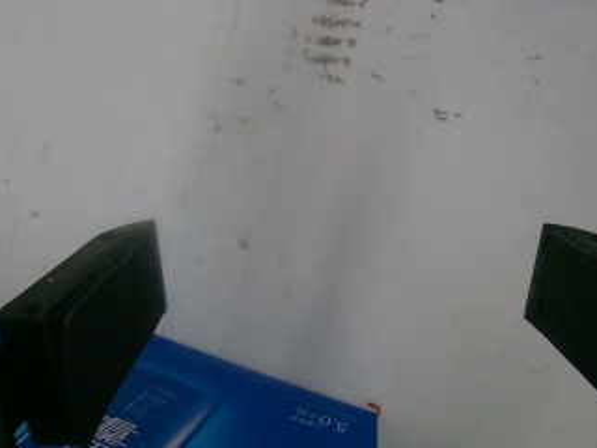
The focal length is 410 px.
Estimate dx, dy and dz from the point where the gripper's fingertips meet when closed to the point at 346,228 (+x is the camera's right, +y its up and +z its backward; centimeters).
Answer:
(1.8, 0.5, -13.8)

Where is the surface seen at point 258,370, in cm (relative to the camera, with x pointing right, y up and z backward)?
(-2.7, -9.7, -26.9)

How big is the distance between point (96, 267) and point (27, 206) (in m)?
0.266

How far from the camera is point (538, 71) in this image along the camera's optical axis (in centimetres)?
22.5

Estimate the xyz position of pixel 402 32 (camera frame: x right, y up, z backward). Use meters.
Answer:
(0.061, 0.112, -0.235)

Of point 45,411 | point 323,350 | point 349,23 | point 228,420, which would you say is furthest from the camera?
point 323,350

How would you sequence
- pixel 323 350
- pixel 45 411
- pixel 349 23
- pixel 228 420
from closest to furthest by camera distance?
pixel 45 411 < pixel 228 420 < pixel 349 23 < pixel 323 350

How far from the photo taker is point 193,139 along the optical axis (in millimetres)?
262

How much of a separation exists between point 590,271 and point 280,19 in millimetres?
228

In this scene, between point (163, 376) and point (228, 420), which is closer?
point (228, 420)

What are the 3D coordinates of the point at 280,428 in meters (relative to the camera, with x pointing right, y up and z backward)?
(-0.010, -0.112, -0.220)

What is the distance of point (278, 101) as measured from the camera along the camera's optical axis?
0.251 metres

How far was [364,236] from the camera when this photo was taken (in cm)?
24.9

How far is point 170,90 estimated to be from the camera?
0.262 meters

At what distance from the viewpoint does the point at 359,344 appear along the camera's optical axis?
25.6cm

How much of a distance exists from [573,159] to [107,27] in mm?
299

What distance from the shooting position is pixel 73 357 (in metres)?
0.064

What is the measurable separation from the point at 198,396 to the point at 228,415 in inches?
0.85

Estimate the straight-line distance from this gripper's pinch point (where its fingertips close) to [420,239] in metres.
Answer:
0.145

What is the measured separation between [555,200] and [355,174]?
0.379 feet

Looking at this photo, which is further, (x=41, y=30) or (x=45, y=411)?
(x=41, y=30)

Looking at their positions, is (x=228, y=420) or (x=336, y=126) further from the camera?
(x=336, y=126)

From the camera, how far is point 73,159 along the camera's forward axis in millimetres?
278

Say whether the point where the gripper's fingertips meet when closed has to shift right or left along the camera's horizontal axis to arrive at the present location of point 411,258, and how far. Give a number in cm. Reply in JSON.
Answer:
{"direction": "right", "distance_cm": 5.8}

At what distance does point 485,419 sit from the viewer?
0.813ft

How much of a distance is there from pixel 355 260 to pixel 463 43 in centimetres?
14.1

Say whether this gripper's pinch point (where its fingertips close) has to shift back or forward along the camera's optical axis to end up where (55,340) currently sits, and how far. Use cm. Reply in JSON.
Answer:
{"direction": "back", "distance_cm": 5.3}
